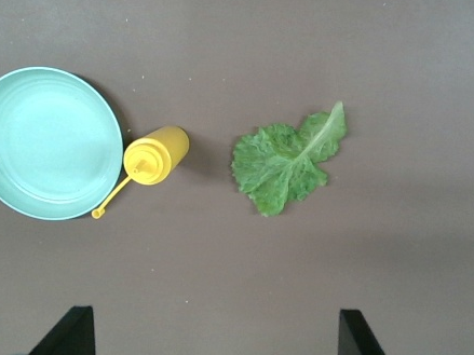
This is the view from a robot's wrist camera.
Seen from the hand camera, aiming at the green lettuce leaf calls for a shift up.
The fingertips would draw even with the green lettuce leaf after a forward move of 380 mm.
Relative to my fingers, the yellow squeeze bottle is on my left.
